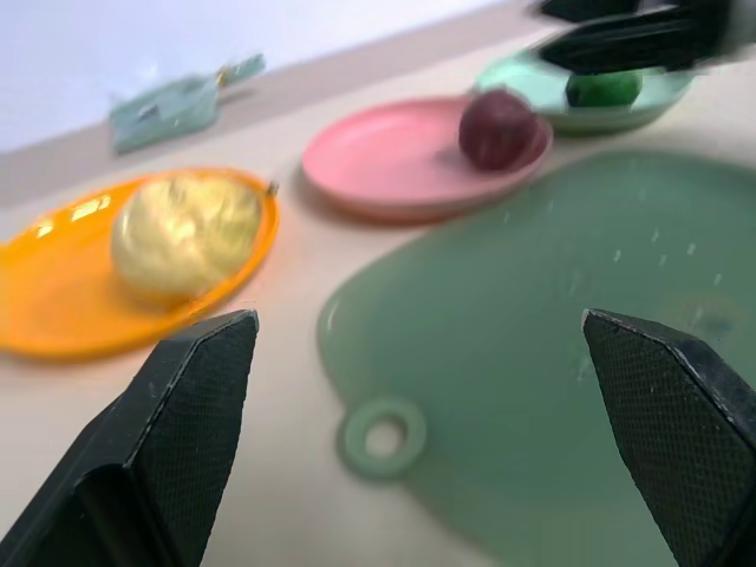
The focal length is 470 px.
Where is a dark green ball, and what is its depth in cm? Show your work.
Location: (601, 88)
Endpoints: (566, 91), (640, 89)
Size in the image = sqrt((640 - 566)^2 + (91 - 89)^2) = 74 px
Actual size ≈ 5.7 cm
Depth = focal length * actual size / size in the image = 470 * 5.7 / 74 = 36.2 cm
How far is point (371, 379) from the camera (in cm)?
22.2
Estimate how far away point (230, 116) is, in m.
0.557
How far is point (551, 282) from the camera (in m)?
0.254
